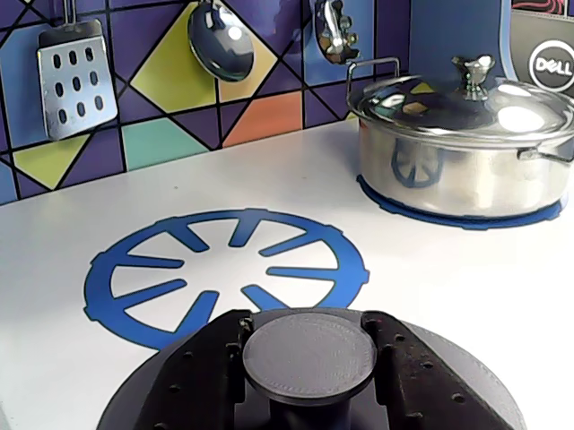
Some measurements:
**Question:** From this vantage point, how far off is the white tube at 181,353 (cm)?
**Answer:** not in the image

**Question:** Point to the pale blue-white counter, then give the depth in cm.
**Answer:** 449,287, 19.6 cm

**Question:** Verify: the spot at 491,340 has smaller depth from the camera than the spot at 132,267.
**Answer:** yep

